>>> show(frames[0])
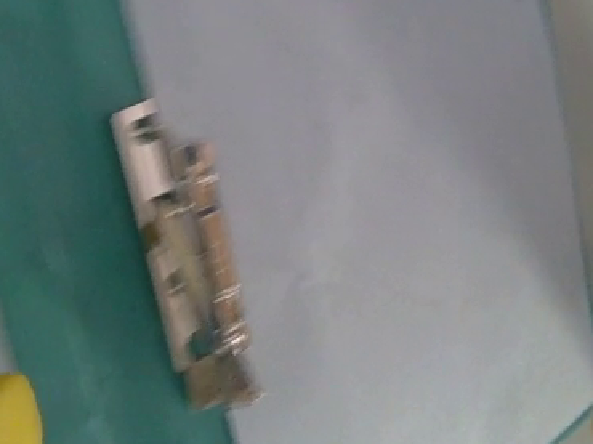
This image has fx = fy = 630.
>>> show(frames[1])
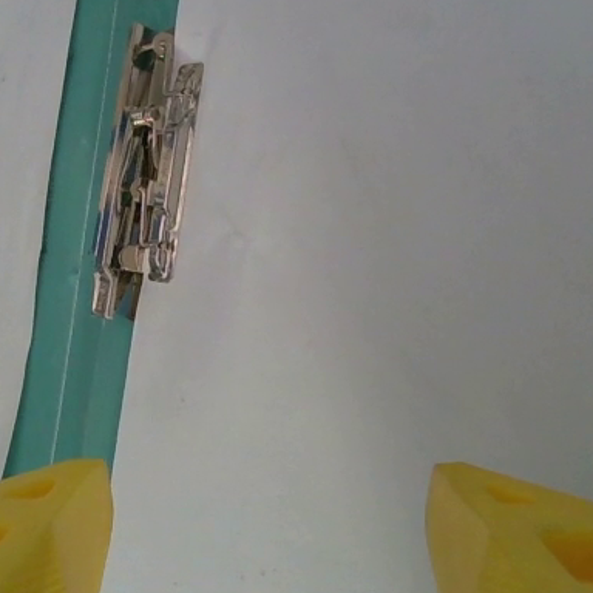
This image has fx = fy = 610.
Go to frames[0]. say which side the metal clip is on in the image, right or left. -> left
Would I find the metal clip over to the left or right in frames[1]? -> left
